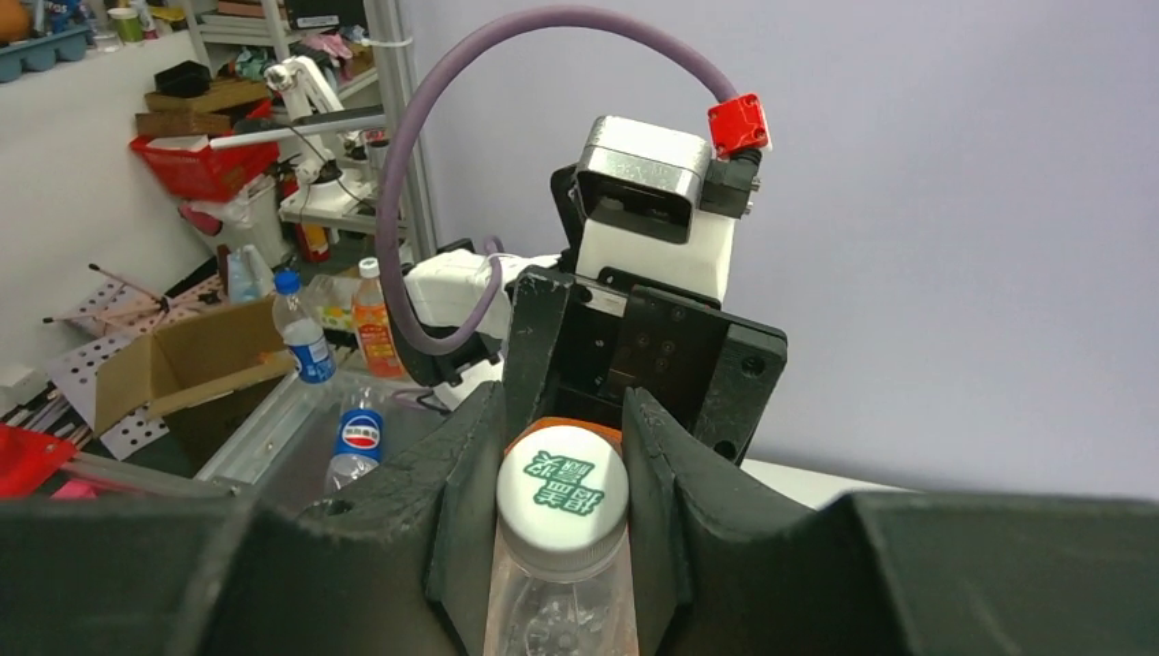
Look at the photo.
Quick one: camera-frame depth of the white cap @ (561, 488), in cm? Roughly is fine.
Roughly 12cm.
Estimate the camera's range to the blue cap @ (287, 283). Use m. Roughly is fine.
0.79m, roughly.
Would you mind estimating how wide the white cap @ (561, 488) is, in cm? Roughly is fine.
Around 3cm, I'd say.
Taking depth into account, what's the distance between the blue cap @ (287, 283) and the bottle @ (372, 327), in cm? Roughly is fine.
About 15cm apart.
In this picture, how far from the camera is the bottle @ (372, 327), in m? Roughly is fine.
I'd say 0.91m.
